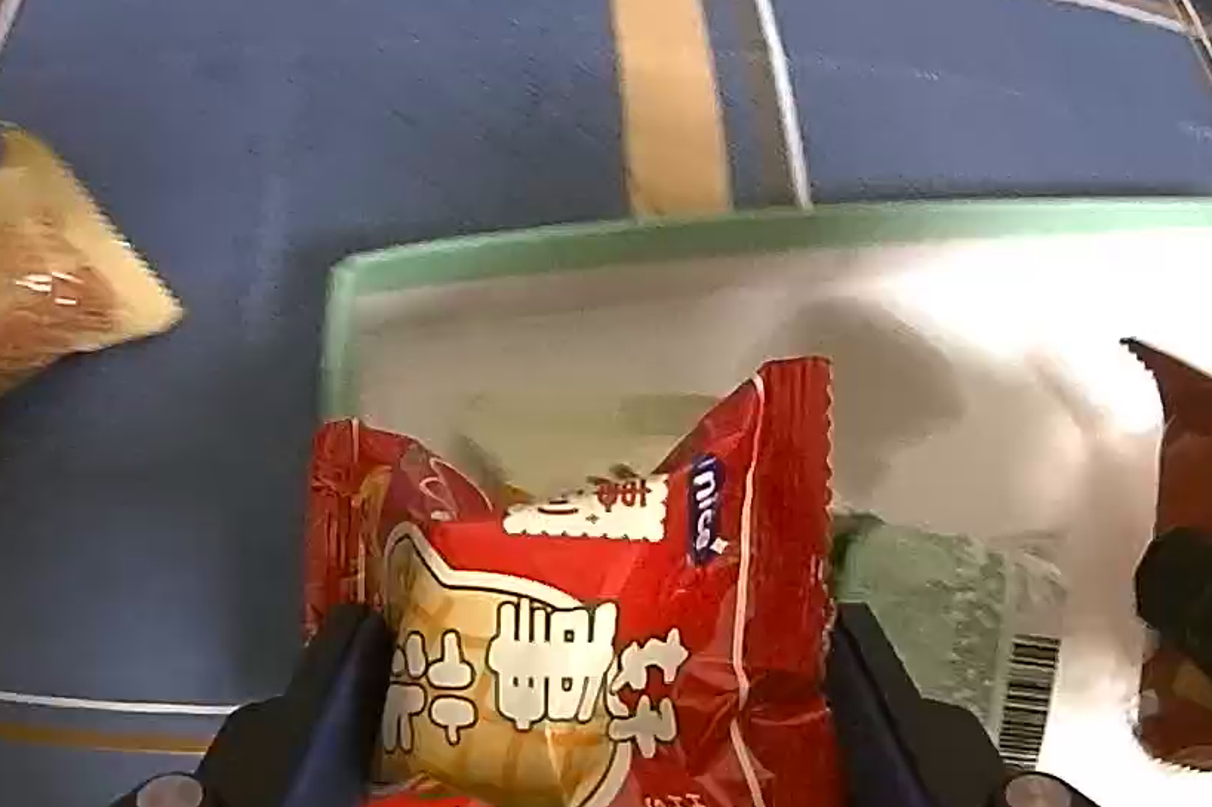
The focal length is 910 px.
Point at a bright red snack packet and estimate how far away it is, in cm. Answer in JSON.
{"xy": [609, 658], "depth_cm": 9.8}
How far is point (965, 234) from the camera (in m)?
0.212
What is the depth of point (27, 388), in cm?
18.9
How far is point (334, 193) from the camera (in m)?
0.218
